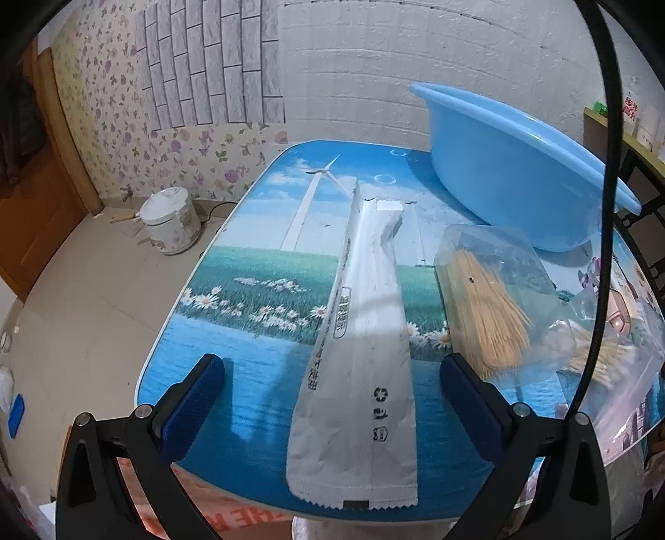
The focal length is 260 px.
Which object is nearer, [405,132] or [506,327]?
[506,327]

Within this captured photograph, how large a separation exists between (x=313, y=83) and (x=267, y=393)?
75.1cm

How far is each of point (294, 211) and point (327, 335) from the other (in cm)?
11.4

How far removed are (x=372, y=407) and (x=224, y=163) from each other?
100.4 centimetres

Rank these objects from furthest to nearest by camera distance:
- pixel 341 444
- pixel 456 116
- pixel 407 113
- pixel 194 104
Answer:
pixel 194 104
pixel 407 113
pixel 456 116
pixel 341 444

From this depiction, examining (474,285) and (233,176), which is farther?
(233,176)

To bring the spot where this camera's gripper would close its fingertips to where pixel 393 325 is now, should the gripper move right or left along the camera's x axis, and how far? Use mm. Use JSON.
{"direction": "right", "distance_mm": 27}

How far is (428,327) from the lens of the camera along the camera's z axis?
127mm

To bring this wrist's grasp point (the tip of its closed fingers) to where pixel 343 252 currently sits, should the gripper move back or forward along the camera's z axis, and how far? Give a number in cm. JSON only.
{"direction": "forward", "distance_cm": 2.9}

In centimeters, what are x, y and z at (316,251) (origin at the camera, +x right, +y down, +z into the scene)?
(-1.0, -2.0, 16.3)

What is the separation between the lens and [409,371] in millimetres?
98

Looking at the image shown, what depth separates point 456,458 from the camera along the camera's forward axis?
0.272 feet

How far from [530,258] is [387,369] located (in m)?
0.17

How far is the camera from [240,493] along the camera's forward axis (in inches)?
2.92

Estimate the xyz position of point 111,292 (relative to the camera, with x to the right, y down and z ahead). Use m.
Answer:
(-0.954, 0.047, 0.801)

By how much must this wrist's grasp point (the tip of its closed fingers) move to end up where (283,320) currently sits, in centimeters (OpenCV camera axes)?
(-2.5, -1.5, 0.0)

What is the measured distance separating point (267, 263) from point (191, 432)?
0.11 meters

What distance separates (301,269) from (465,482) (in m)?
0.14

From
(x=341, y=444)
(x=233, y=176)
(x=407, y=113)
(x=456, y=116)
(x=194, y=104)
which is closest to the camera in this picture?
(x=341, y=444)

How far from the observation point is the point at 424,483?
77 mm

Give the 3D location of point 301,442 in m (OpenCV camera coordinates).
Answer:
(-0.011, 0.062, 0.084)

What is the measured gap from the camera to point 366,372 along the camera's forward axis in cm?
9.7

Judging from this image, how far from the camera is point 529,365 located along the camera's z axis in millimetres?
103

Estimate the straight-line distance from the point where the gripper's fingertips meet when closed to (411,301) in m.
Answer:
0.05

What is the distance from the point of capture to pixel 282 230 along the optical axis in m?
0.18

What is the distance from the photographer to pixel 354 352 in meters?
0.10

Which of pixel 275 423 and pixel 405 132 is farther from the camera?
pixel 405 132
